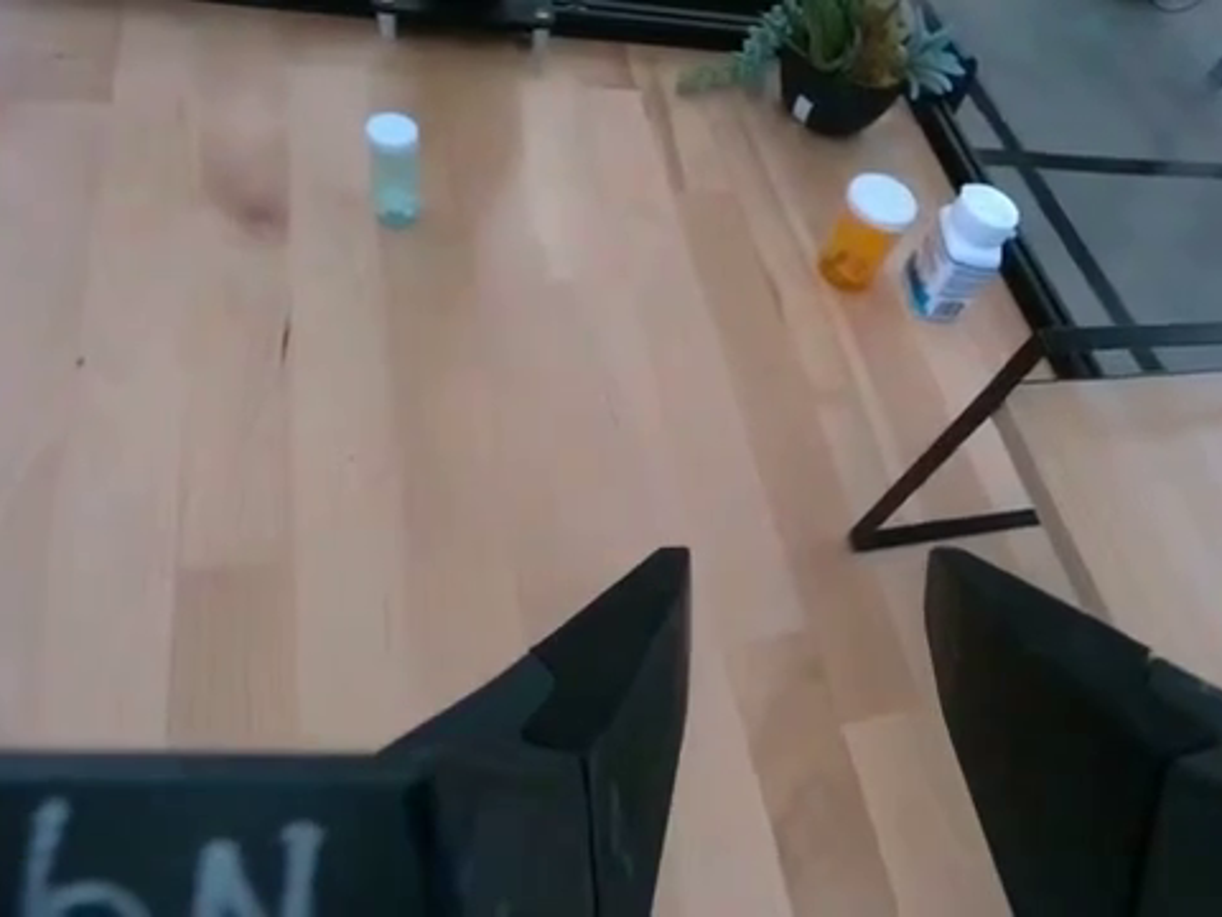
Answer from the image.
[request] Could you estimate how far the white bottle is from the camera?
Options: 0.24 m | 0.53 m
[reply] 0.53 m
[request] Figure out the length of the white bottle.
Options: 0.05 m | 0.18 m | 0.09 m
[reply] 0.09 m
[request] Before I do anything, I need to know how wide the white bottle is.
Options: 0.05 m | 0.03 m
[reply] 0.05 m
